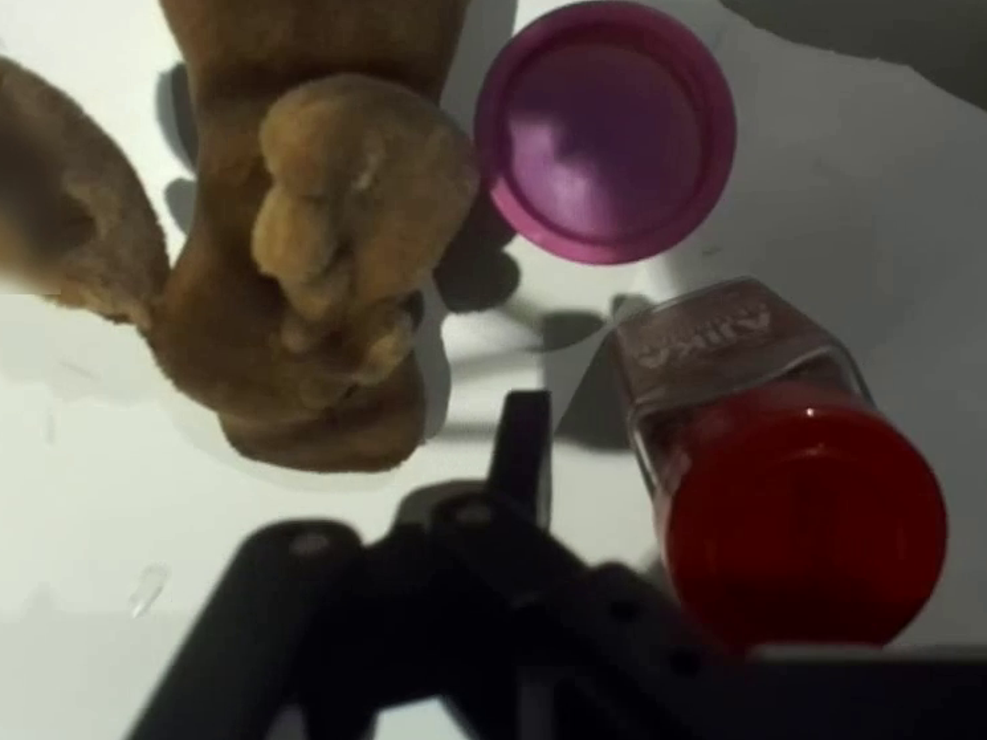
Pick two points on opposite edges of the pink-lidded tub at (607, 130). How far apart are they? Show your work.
Physical size ≈ 5.0 cm
Edge pixels: (585, 2), (627, 262)
Size in the image = sqrt((627 - 585)^2 + (262 - 2)^2) = 263 px
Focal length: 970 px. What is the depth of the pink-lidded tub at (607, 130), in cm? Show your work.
Distance from the camera = focal length * physical size / size in the image = 970 * 5.0 / 263 = 18.4 cm
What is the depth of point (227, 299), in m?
0.177
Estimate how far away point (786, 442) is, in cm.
14.0
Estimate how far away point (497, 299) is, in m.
0.246
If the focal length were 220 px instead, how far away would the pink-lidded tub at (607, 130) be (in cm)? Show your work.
Distance from the camera = focal length * physical size / size in the image = 220 * 5.0 / 263 = 4.2 cm
